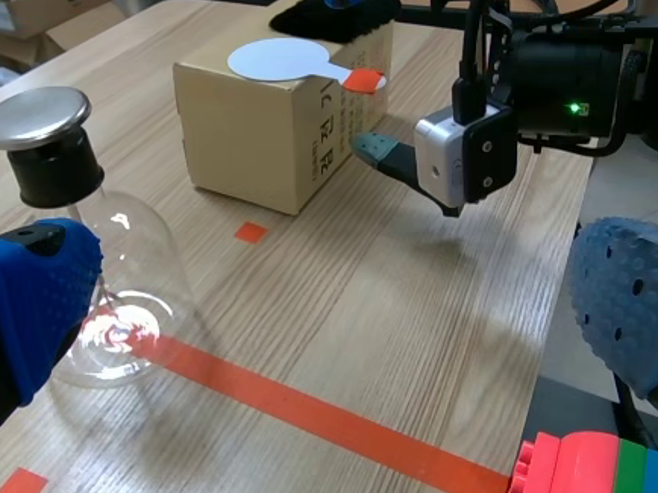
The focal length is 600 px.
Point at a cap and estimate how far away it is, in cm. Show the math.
Pixel: (35, 125)
Opposite edges: (29, 92), (52, 208)
Apparent size = √((52 − 29)² + (208 − 92)²) = 118 px
Physical size ≈ 5.5 cm
Distance from the camera = focal length × physical size ÷ apparent size = 600 × 5.5 ÷ 118 = 28.0 cm
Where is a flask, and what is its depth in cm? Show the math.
Pixel: (143, 302)
Opposite edges: (46, 88), (136, 376)
Apparent size = √((136 − 46)² + (376 − 88)²) = 302 px
Physical size ≈ 16.2 cm
Distance from the camera = focal length × physical size ÷ apparent size = 600 × 16.2 ÷ 302 = 32.2 cm
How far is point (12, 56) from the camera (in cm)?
221.3
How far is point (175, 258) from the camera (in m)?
0.330
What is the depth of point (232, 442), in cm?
30.3
